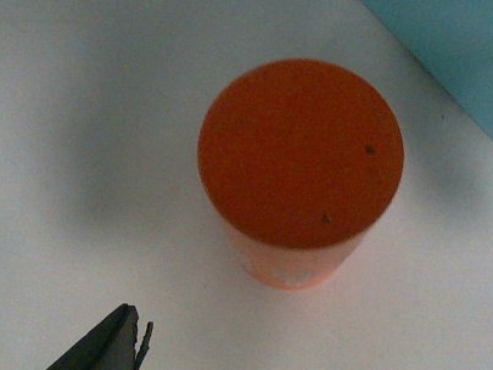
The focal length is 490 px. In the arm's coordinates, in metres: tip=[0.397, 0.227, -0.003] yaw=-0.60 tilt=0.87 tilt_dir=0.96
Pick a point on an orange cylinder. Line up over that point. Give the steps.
Orange cylinder: at (302, 145)
Going straight down, the gripper lands at: (291, 338)
Gap right in the image ≈ -0.002 m
Gap up in the image ≈ 0.034 m
Image right, in the arm's axes = (cos(yaw), sin(yaw)) = (cos(-0.60), sin(-0.60)) = (0.825, -0.565)
Image up, in the arm's axes = (-sin(yaw), cos(yaw)) = (0.565, 0.825)
Move = gap right × image right + gap up × image up = -0.002 × (0.825, -0.565) + 0.034 × (0.565, 0.825) = (0.018, 0.029) m
New position = tip + move = (0.397, 0.227) + (0.018, 0.029) = (0.415, 0.256) m
Length of the move = √(0.018² + 0.029²) = 0.034 m
Lined up already (within 0.02 m)? 0.034 ≥ 0.02, so no
